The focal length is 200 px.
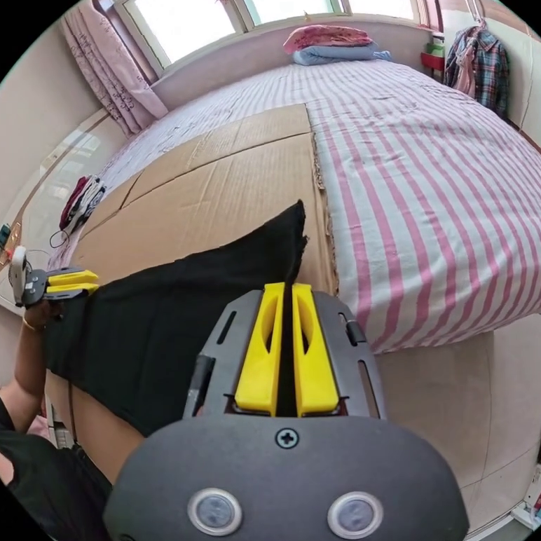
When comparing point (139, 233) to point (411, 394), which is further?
point (411, 394)

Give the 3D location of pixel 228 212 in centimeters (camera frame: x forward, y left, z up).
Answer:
(37.5, 8.4, 11.4)

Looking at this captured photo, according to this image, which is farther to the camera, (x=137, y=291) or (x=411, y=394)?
(x=411, y=394)

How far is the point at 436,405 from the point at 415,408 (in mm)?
109

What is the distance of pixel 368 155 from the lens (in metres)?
0.36

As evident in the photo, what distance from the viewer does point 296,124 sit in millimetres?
489

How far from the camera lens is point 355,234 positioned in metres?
0.28

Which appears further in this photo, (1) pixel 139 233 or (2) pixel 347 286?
(1) pixel 139 233

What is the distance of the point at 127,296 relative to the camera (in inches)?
14.18

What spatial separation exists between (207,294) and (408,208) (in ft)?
1.14

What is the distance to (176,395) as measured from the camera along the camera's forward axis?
22.2 centimetres

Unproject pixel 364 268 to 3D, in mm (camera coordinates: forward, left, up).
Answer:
(250, -129, 5)

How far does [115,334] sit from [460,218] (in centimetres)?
68.2

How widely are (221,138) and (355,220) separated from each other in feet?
1.94

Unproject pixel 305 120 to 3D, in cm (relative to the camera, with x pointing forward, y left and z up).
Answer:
(48.7, -9.5, 44.8)

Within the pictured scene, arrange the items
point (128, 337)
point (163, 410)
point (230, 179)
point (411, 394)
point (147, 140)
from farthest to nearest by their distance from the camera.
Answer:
point (147, 140), point (411, 394), point (230, 179), point (128, 337), point (163, 410)

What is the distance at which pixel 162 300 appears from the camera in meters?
0.31

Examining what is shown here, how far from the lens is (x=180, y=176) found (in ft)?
1.85

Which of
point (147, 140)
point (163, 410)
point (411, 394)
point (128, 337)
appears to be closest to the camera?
point (163, 410)

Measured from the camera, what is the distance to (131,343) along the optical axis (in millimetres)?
296

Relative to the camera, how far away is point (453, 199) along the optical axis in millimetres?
243

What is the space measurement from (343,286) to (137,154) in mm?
1839

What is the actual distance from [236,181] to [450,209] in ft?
1.42
